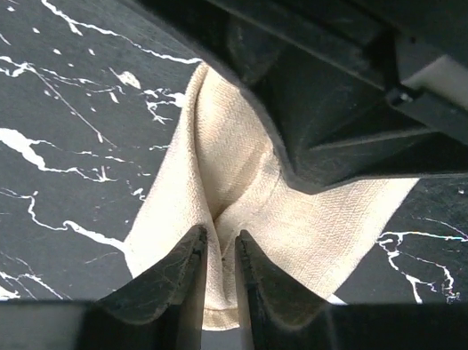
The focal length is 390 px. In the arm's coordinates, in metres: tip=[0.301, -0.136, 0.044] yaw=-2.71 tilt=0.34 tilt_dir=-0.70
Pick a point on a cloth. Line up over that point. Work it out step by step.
Cloth: pixel (220, 188)
Spot straight below the gripper: (222, 218)
Gap right in the image: about -0.002 m
Gap up in the image: about 0.012 m
Image right, in the arm's axes = (cos(yaw), sin(yaw)) = (cos(-2.71), sin(-2.71)) = (-0.908, -0.418)
Image up, in the arm's axes = (-sin(yaw), cos(yaw)) = (0.418, -0.908)
Move = gap right * image right + gap up * image up = -0.002 * (-0.908, -0.418) + 0.012 * (0.418, -0.908) = (0.007, -0.010) m
Goal = tip + move = (0.301, -0.136) + (0.007, -0.010) = (0.308, -0.146) m
Length of the move = sqrt(0.007^2 + (-0.010)^2) = 0.012 m
Lined up before the move (within 0.02 m)? 0.012 < 0.02, so yes
